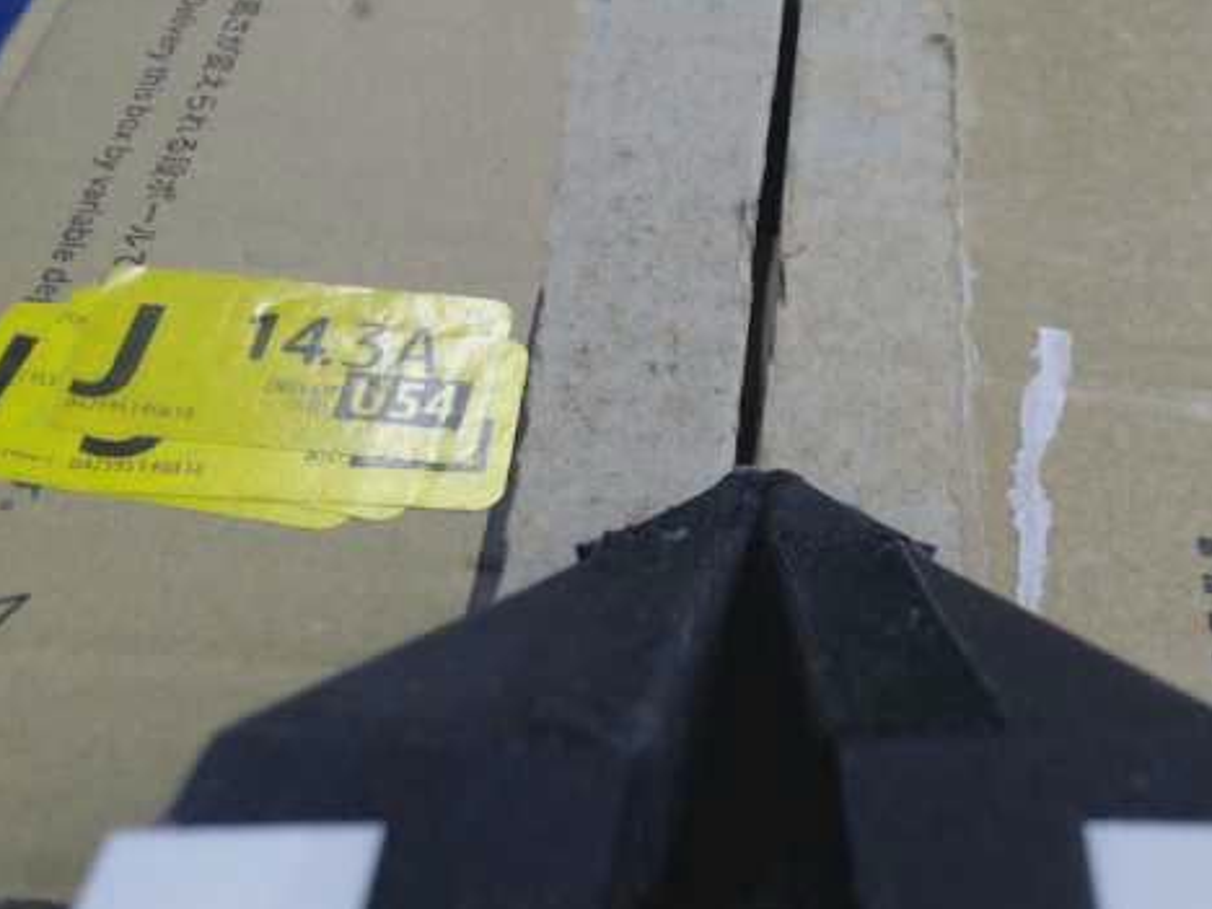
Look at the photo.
how big is the yellow sticker at (198,358) lengthwise
Roughly 4.1 cm.
How far is the yellow sticker at (198,358) from where the picture was taken?
Somewhere near 15.8 cm.
